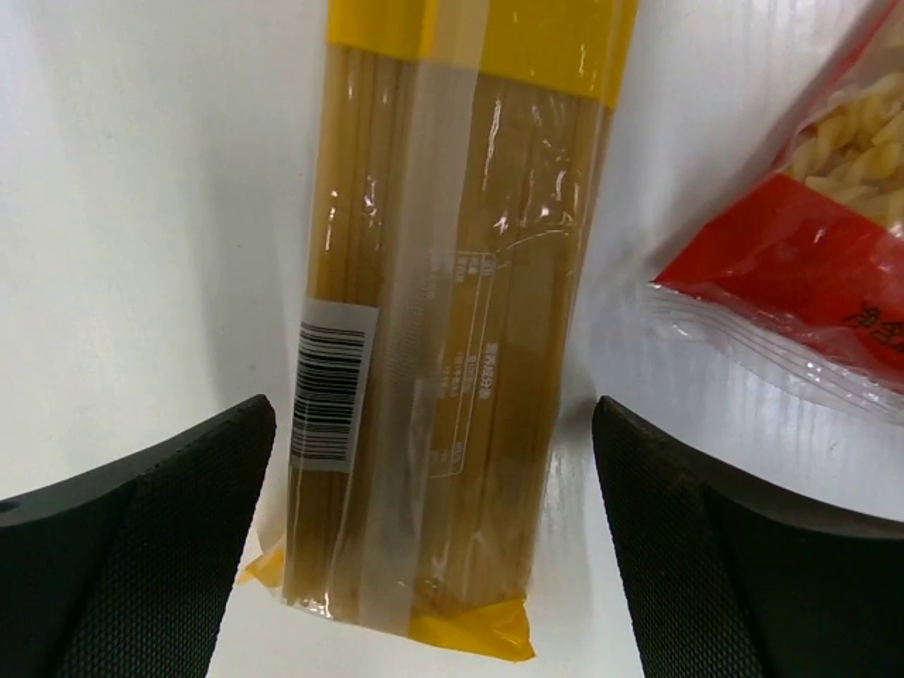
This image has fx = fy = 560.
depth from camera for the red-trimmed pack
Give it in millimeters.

115 mm.

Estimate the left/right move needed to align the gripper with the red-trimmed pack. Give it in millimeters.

76 mm to the right.

